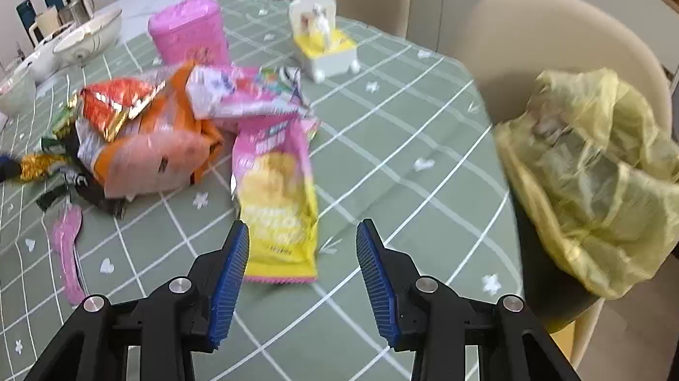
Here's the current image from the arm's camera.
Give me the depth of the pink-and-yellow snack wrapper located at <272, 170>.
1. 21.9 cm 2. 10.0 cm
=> 1
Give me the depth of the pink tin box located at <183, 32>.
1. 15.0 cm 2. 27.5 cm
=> 2
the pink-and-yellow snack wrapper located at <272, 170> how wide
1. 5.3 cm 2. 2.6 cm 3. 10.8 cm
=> 1
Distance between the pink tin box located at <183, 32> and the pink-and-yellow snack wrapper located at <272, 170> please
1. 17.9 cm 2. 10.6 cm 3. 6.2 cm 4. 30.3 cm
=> 1
